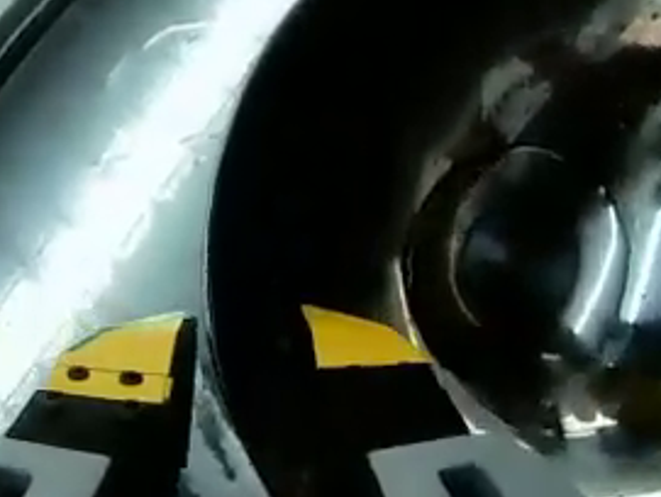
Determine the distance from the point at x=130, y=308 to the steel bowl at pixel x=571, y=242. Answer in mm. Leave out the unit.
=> 165
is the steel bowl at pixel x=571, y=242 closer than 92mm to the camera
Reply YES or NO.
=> NO.
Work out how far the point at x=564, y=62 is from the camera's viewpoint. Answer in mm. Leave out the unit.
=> 156
